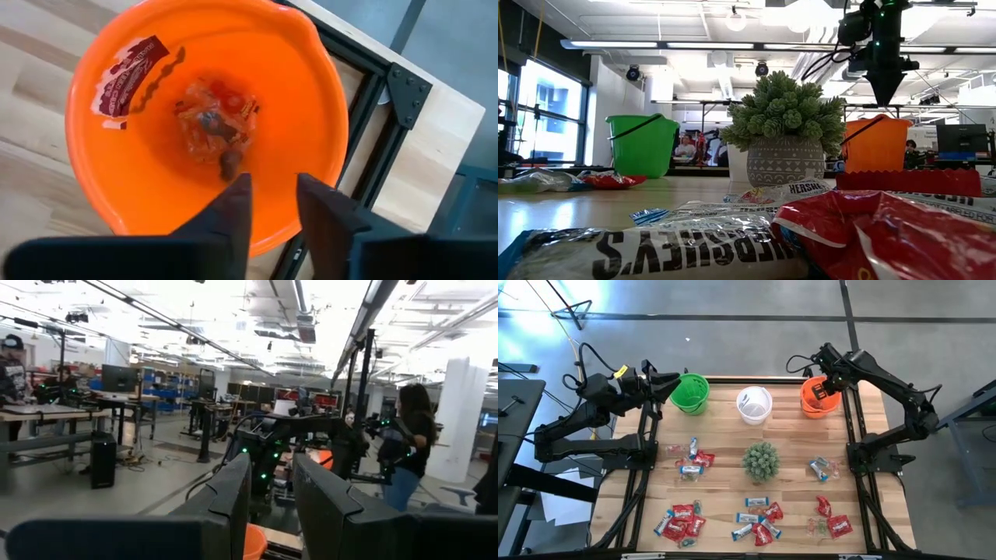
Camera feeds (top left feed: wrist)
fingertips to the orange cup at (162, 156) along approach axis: 12.8 centimetres.
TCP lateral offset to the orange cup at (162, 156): 9.9 centimetres left.
